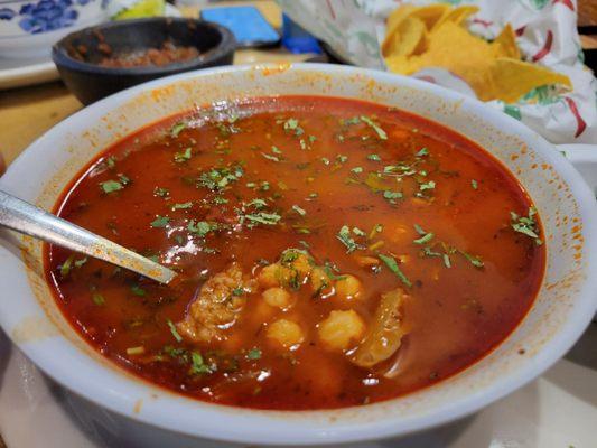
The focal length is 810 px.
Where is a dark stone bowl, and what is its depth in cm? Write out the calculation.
Pixel: (132, 39)
Edges: (58, 66), (233, 37)
Span in the image = sqrt((233 - 58)**2 + (66 - 37)**2) = 177 px
True span ~ 10.7 cm
Depth = focal length * true span / span in the image = 810 * 10.7 / 177 = 49.0 cm
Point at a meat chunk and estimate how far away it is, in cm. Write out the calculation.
Pixel: (216, 306)
Edges: (188, 338), (243, 274)
Span in the image = sqrt((243 - 188)**2 + (338 - 274)**2) = 84 px
True span ~ 3.4 cm
Depth = focal length * true span / span in the image = 810 * 3.4 / 84 = 32.8 cm
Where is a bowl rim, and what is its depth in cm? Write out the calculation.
Pixel: (143, 71)
Edges: (52, 55), (235, 42)
Span in the image = sqrt((235 - 52)**2 + (55 - 42)**2) = 183 px
True span ~ 10.5 cm
Depth = focal length * true span / span in the image = 810 * 10.5 / 183 = 46.5 cm
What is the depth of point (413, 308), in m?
0.326
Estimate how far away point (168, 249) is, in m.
0.349
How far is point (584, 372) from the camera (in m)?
0.338
